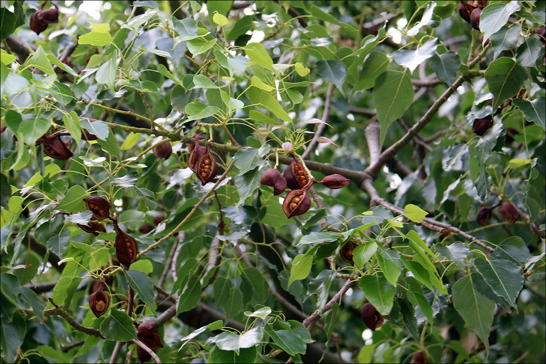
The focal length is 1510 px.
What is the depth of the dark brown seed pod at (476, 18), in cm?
213.4
